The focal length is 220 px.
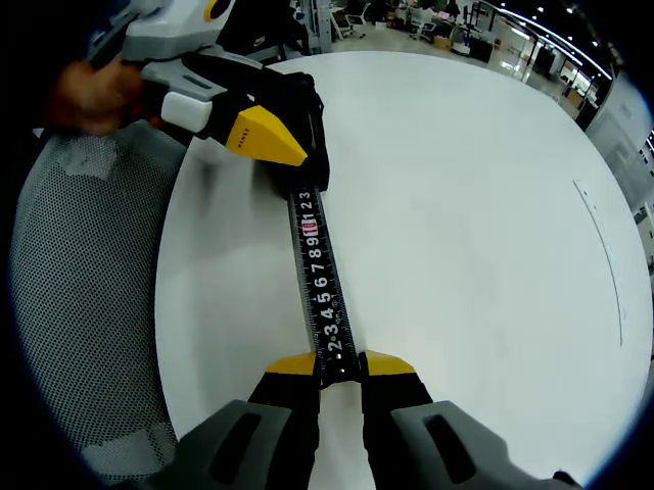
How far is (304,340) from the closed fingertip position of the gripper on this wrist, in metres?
0.025

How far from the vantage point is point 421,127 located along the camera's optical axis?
20.6 centimetres

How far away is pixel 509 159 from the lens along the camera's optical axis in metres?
0.187

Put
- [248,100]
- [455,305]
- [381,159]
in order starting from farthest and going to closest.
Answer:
[381,159]
[455,305]
[248,100]

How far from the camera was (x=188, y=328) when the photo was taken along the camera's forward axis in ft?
0.446

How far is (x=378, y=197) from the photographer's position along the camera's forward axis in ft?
0.556

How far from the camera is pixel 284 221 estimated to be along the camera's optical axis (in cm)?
16.6

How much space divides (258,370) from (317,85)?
361 millimetres

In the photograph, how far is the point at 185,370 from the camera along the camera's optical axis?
0.403 feet

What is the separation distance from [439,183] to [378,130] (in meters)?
0.089

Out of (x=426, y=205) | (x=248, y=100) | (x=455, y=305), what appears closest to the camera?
(x=248, y=100)

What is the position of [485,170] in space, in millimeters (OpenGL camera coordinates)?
(161, 86, -179)

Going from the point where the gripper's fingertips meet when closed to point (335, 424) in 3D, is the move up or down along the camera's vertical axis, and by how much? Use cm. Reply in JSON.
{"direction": "down", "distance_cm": 5.0}

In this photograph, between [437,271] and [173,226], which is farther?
[173,226]

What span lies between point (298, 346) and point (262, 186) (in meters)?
0.138

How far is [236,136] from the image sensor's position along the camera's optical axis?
0.352ft

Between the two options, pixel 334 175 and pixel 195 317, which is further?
pixel 334 175

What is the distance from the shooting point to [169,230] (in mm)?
173

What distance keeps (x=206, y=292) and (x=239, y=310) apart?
0.034 m

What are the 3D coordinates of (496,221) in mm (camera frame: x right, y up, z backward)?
(146, 28, -156)

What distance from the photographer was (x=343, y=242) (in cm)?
15.6

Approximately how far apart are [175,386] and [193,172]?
22.5cm

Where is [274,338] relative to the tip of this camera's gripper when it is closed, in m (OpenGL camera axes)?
(-0.045, 0.004, -0.007)

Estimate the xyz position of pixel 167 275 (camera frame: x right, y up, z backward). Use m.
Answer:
(-0.154, -0.021, -0.154)

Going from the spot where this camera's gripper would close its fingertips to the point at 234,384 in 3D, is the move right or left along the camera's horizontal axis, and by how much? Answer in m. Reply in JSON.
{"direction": "left", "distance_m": 0.075}

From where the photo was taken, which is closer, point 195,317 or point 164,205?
point 195,317

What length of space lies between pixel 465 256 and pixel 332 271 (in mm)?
103
